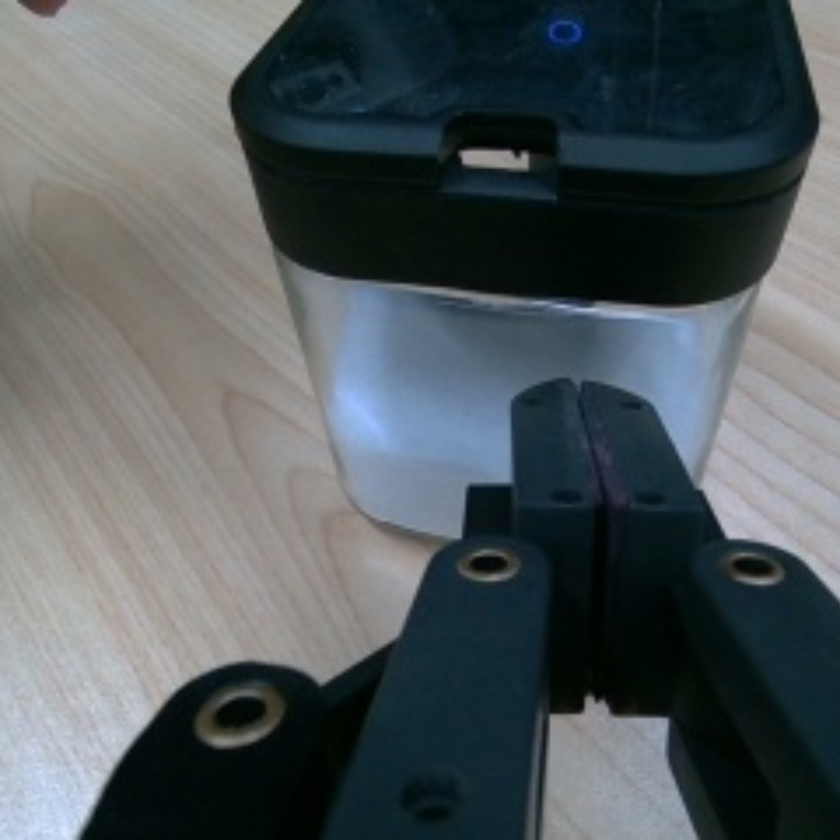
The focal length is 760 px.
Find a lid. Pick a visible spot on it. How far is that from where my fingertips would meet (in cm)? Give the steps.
Where the fingertips would meet: pixel (573, 464), depth ≈ 11.2 cm
Lid: pixel (645, 96), depth ≈ 9.2 cm
Ahead = object depth - fingertip depth = 9.2 - 11.2 = -2.0 cm
Right of the fingertips ≈ 0.7 cm
Down from the fingertips ≈ -4.6 cm
Distance = sqrt(ahead^2 + right^2 + down^2) = sqrt((-2.0)^2 + 0.7^2 + (-4.6)^2) = 5.1 cm
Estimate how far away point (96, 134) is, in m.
0.265
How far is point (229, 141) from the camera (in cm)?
26.1
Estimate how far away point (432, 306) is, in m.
0.106
